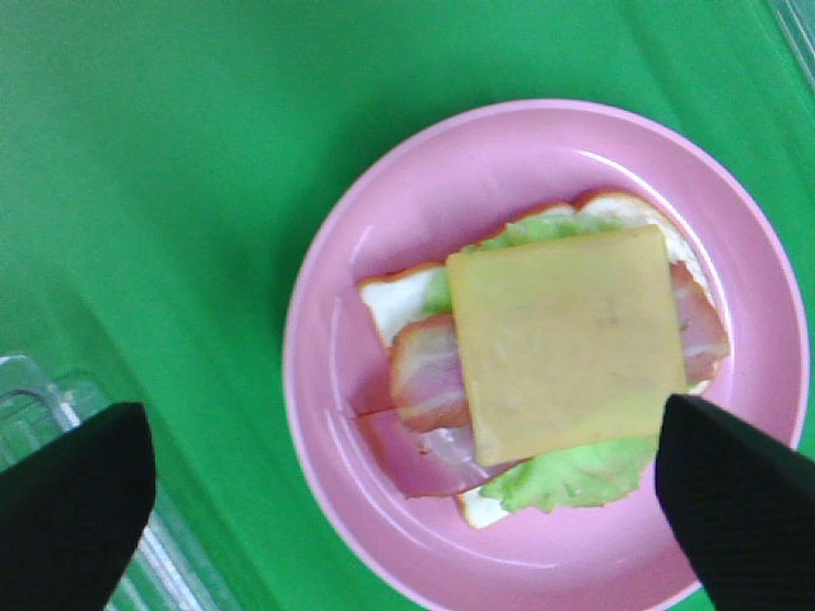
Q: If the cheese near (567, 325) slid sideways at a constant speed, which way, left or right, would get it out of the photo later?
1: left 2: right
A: 1
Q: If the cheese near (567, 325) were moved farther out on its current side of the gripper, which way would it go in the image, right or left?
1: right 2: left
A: 1
